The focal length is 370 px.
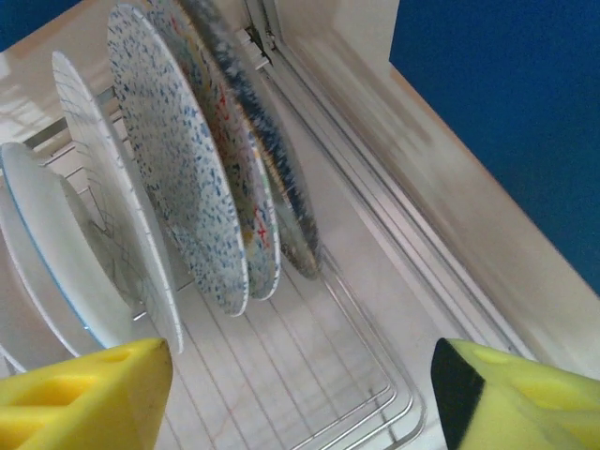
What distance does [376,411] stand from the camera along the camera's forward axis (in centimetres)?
36.2

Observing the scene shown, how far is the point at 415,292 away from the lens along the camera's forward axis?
38.6 centimetres

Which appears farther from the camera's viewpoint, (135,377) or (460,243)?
(460,243)

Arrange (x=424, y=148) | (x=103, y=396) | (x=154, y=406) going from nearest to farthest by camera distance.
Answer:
(x=103, y=396) < (x=154, y=406) < (x=424, y=148)

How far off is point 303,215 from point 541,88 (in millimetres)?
142

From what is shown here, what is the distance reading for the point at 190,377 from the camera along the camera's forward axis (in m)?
0.393

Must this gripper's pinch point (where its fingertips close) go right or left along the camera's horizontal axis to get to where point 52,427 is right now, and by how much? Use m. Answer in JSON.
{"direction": "left", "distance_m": 0.039}

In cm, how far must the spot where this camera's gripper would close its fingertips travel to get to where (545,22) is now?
18.5

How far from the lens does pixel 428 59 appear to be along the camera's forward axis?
10.25 inches

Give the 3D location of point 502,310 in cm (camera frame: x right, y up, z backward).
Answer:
(21.1, -8.9, -37.9)

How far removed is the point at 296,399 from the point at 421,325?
149mm

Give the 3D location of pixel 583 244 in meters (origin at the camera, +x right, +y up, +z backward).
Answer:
(0.181, -0.012, -0.232)

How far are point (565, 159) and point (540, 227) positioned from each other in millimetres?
72

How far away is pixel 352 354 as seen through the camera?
1.243ft

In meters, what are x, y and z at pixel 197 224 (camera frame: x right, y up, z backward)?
(-0.090, 0.000, -0.327)

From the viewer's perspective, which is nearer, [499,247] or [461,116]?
[461,116]

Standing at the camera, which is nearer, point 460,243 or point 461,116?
point 461,116

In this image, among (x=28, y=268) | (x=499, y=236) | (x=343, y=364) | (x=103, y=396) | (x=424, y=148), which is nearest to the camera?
(x=103, y=396)

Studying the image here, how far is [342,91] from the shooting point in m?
0.441

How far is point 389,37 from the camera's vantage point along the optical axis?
11.33 inches

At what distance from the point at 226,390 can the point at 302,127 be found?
31.4 cm

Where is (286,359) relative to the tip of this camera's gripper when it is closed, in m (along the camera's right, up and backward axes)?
(-0.014, -0.108, -0.292)

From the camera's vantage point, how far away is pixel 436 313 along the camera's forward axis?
37.8cm

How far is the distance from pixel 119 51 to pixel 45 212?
0.151m

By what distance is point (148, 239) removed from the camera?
0.677 ft

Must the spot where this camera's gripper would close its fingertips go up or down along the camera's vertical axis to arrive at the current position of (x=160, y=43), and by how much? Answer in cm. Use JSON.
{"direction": "up", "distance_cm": 13.3}

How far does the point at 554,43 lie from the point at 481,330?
28.6cm
